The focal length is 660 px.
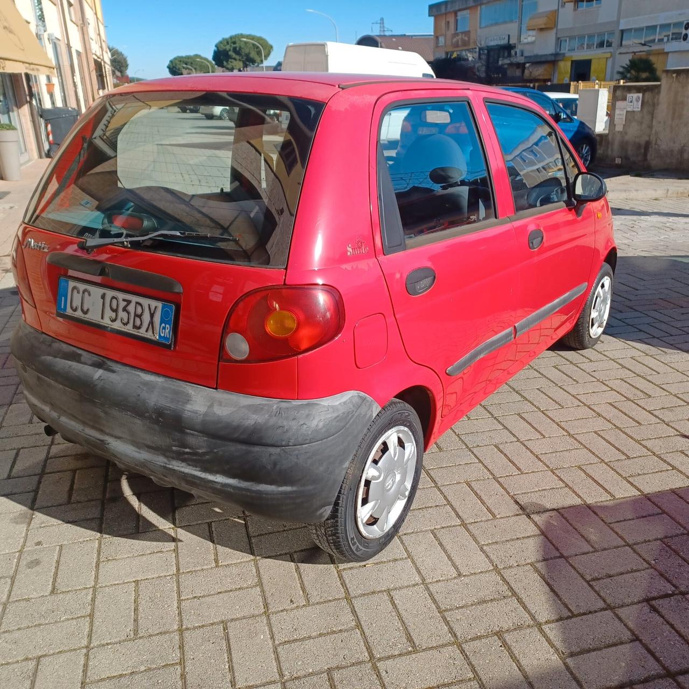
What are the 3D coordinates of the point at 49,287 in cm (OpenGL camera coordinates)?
(-115, 22, -259)

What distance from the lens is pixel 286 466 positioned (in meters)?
2.14

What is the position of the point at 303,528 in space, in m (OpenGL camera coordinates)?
(-0.18, -0.80, -2.88)

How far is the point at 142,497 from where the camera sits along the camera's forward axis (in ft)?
10.0

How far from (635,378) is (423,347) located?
249 cm

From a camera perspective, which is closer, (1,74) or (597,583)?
(597,583)

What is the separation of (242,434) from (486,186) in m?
1.69

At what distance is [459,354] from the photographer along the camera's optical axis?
289 centimetres

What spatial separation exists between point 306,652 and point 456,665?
50cm

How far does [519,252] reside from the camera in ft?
10.6

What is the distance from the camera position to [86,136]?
277 cm

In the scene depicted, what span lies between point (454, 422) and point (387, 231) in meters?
1.14

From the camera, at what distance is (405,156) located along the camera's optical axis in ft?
8.96

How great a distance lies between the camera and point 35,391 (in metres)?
2.68

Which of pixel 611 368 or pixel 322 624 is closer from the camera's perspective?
pixel 322 624

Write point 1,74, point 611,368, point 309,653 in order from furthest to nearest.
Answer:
point 1,74
point 611,368
point 309,653

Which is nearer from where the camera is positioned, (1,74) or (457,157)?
(457,157)

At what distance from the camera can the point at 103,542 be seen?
2.75 meters

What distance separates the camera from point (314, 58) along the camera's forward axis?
1178 cm

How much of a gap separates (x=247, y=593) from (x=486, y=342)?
154cm

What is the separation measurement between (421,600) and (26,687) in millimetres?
1351

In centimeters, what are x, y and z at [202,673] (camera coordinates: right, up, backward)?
(-46, -107, -215)

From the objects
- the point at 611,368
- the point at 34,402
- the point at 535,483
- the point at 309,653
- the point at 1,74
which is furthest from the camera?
the point at 1,74
